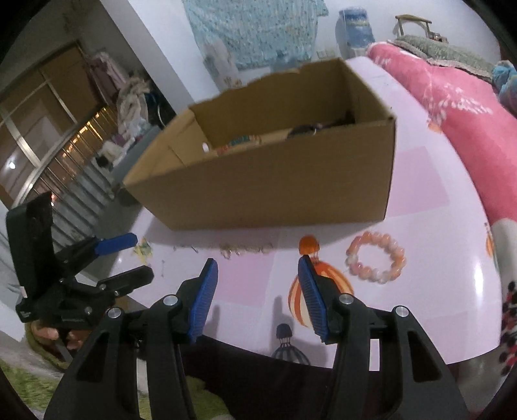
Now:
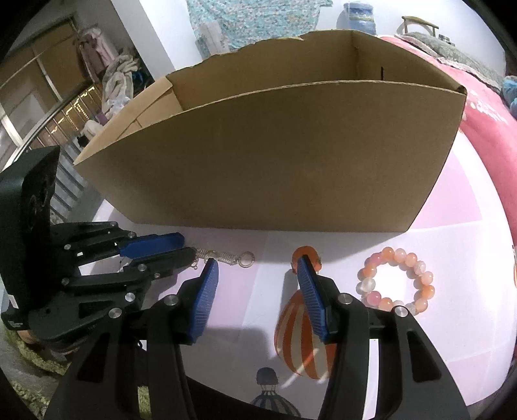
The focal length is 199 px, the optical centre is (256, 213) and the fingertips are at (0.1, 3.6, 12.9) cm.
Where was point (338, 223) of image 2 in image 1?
[329, 219]
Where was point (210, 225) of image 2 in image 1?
[237, 226]
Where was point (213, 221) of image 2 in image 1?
[239, 223]
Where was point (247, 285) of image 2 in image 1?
[267, 266]
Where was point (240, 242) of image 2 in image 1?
[260, 237]
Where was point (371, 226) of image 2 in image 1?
[353, 218]
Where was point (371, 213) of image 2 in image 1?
[352, 210]
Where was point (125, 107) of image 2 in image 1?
[151, 134]
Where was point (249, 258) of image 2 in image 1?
[268, 247]
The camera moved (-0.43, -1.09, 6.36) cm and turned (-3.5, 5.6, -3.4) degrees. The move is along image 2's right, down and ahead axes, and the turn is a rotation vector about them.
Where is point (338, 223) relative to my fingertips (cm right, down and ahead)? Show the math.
Match in image 1: (329, 219)
Lens distortion: small
Corrected for the turn = (329, 219) rotated by (3.5, -5.6, 3.4) degrees = (307, 210)
Parallax in x = 307 − 338 = -31 px
Pixels from centre = 307 − 256 = 51 px
Depth = (focal length × move right − pixels from centre × move ahead) ÷ parallax = (199 × (-0.43) − 51 × 6.36) ÷ (-31) = (-85.57 − 324.36) ÷ (-31) = -409.93 ÷ (-31) = 13.2 cm
Right of the camera ≈ 5.8 cm
Down from the camera ≈ 0.7 cm
Offset = (right, down, depth) − fingertips = (5.8, 0.7, 13.2) − (0.1, 3.6, 12.9) = (5.7, -2.9, 0.3) cm
Between the fingers? no
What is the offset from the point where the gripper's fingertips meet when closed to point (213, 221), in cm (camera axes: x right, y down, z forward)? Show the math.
Match in image 1: (239, 223)
Lens distortion: small
Corrected for the turn = (239, 223) rotated by (3.5, -5.6, 3.4) degrees = (219, 209)
Parallax in y = 209 − 221 = -12 px
Pixels from centre = 209 − 213 = -4 px
Depth = (focal length × move down − pixels from centre × move ahead) ÷ parallax = (199 × (-1.09) − (-4) × 6.36) ÷ (-12) = (-216.91 − (-25.44)) ÷ (-12) = -191.47 ÷ (-12) = 16.0 cm
Right of the camera = (x − centre x) × depth ÷ focal length = (213 − 256) × 16.0 ÷ 199 = -3.5 cm
Down from the camera = (y − centre y) × depth ÷ focal length = (221 − 213) × 16.0 ÷ 199 = 0.6 cm
Offset = (right, down, depth) − fingertips = (-3.5, 0.6, 16.0) − (0.1, 3.6, 12.9) = (-3.6, -3.0, 3.1) cm
Between the fingers? no
